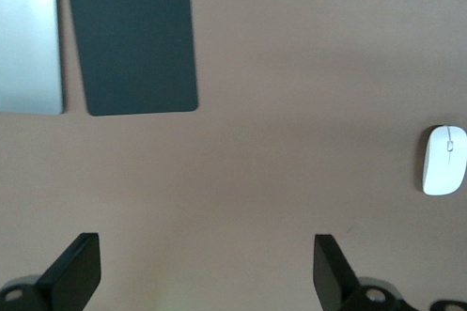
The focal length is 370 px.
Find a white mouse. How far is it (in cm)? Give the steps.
Location: (446, 158)
Endpoints: (424, 159), (466, 163)
Apparent size = √((466 - 424)² + (163 - 159)²) = 42 px
Physical size ≈ 6.2 cm
Depth = focal length · physical size / apparent size = 370 · 6.2 / 42 = 54.6 cm
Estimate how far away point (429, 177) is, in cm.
54.2
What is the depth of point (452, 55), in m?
0.513
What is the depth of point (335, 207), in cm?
57.9
